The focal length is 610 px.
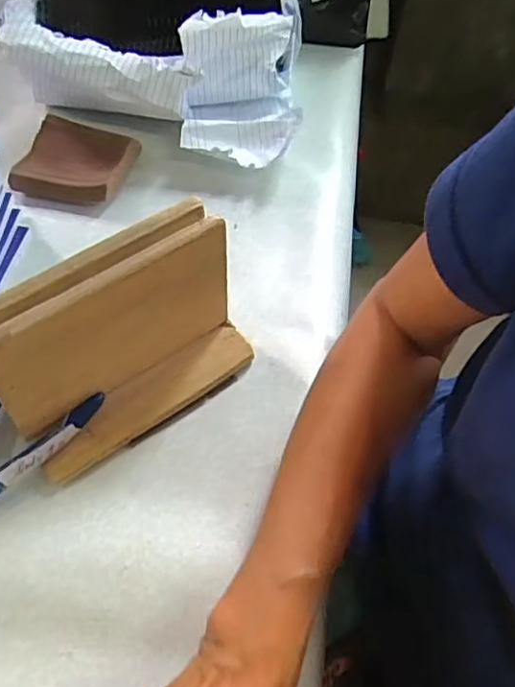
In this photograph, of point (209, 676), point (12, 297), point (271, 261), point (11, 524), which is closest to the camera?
point (209, 676)

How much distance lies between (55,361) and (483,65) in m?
1.476

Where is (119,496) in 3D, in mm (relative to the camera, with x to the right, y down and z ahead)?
(-86, 94, 378)

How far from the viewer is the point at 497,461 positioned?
0.980 ft

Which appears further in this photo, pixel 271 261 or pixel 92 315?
pixel 271 261

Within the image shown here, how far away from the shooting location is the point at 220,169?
54.2cm

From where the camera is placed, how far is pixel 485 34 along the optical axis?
1391 mm

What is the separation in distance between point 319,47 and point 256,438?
46.3 cm

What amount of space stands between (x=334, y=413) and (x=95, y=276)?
0.155 m

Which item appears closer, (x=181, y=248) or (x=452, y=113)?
(x=181, y=248)

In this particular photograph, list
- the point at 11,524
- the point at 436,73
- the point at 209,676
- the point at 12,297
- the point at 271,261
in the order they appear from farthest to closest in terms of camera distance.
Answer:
the point at 436,73 → the point at 271,261 → the point at 11,524 → the point at 12,297 → the point at 209,676

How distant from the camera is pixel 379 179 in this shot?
1568 mm

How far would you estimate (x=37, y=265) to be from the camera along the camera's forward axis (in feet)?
1.572

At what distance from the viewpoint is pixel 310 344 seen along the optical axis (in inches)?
17.72

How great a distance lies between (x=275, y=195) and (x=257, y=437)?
0.228 m

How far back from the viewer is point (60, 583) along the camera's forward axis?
0.342 metres

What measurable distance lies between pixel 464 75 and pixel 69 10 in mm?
1171

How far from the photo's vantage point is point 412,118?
4.931 feet

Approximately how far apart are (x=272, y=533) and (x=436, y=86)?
4.710 feet

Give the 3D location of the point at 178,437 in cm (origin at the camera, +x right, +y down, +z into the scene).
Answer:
(-5.2, 6.1, 40.2)

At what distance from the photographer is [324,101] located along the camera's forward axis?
2.028ft

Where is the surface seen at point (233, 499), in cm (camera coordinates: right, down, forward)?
(-1.6, 9.7, 38.3)
